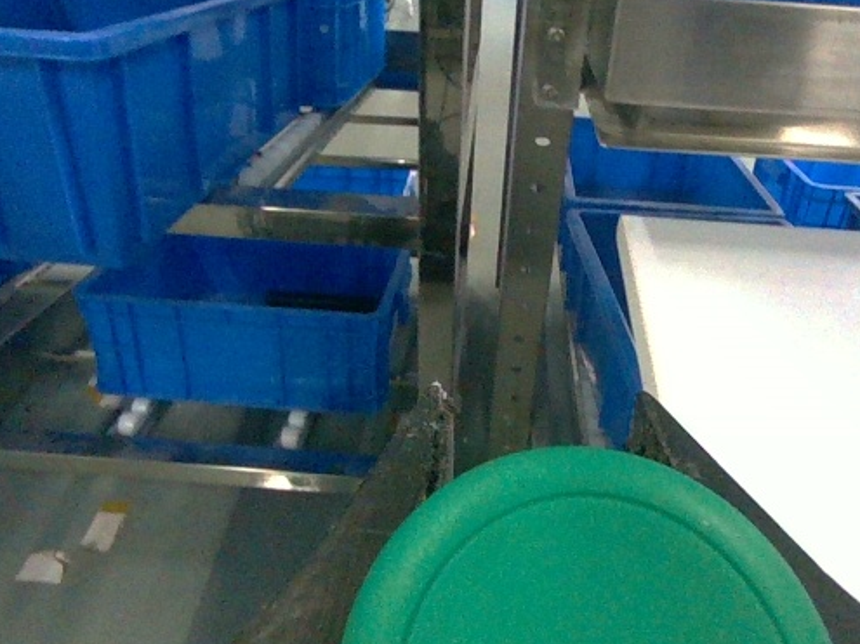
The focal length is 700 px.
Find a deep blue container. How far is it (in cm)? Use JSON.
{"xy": [176, 349], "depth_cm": 95.0}
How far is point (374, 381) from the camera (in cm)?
95.4
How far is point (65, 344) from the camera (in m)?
1.160
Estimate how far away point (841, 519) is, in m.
0.358
